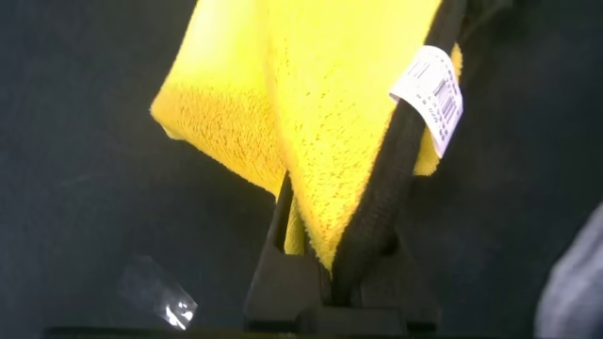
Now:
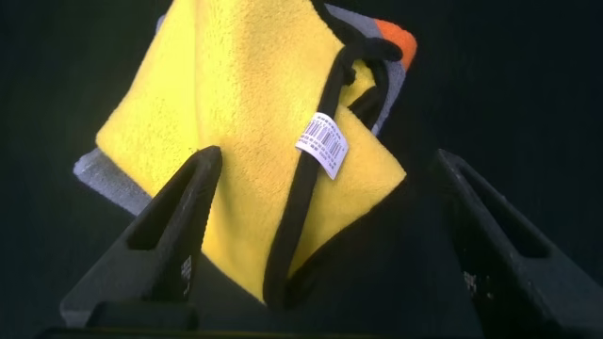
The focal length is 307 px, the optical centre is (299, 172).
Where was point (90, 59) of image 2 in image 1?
[513, 190]
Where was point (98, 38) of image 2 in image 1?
[527, 160]
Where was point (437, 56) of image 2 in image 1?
out of view
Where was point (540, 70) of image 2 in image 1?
out of view
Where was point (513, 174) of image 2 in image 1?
out of view
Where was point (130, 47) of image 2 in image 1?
[579, 175]
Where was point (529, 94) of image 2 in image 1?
out of view
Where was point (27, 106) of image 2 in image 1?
[419, 247]
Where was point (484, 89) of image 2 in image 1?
out of view
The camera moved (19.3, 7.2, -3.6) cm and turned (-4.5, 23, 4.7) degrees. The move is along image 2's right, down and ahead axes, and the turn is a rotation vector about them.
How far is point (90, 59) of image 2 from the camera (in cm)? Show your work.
In image 1: (513, 190)
Lens distortion: small
With the camera's turn undone = (513, 190) rotated by (4.5, -23, -4.7) degrees = (363, 154)
Parallax in x = 363 - 90 = 273 px
Pixels from centre = 363 - 299 = 64 px
Depth = (focal length · move right - pixels from centre · move ahead) / parallax = (307 · 19.3 - 64 · (-3.6)) / 273 = (5925.1 - (-230.4)) / 273 = 6155.5 / 273 = 22.5 cm
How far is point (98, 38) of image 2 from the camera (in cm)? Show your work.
In image 1: (527, 160)
Lens distortion: small
With the camera's turn undone = (527, 160) rotated by (4.5, -23, -4.7) degrees = (372, 129)
Parallax in x = 372 - 98 = 274 px
Pixels from centre = 372 - 299 = 73 px
Depth = (focal length · move right - pixels from centre · move ahead) / parallax = (307 · 19.3 - 73 · (-3.6)) / 274 = (5925.1 - (-262.8)) / 274 = 6187.9 / 274 = 22.6 cm
